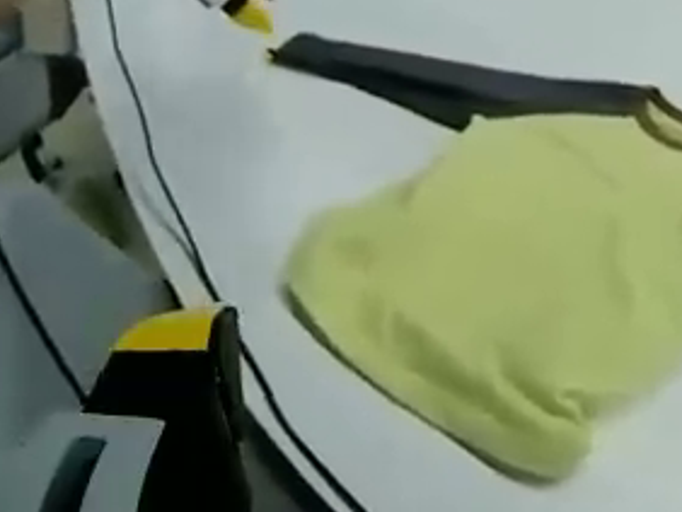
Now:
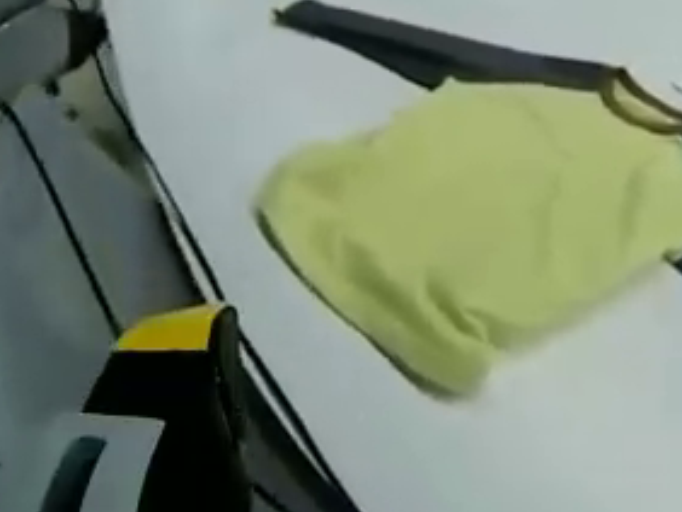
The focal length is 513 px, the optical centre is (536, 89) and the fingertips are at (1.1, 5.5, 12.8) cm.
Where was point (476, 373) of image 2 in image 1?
[574, 455]
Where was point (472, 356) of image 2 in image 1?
[568, 439]
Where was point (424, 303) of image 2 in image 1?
[503, 387]
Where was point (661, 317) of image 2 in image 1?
out of view
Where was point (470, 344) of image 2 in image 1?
[563, 426]
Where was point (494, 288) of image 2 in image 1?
[576, 356]
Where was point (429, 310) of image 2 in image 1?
[511, 394]
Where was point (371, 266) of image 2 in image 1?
[435, 352]
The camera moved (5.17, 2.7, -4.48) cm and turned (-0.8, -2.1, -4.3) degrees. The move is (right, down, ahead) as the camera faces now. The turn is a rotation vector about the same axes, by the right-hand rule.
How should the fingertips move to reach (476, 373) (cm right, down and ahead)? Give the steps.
In image 1: (574, 455)
Lens distortion: too large to triangulate
Estimated depth ≈ 27.6 cm
Right of the camera ≈ -3.6 cm
Down from the camera ≈ 17.3 cm
From the fingertips = (right, down, depth) - fingertips = (-3.6, 17.3, 27.6) - (1.1, 5.5, 12.8) = (-4.7, 11.8, 14.8) cm
Between the fingers? no
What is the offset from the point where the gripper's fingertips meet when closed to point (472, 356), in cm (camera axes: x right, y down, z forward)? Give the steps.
In image 1: (568, 439)
Lens distortion: too large to triangulate
Estimated depth ≈ 27.9 cm
Right of the camera ≈ -3.8 cm
Down from the camera ≈ 16.2 cm
From the fingertips = (right, down, depth) - fingertips = (-3.8, 16.2, 27.9) - (1.1, 5.5, 12.8) = (-4.9, 10.7, 15.1) cm
Between the fingers? no
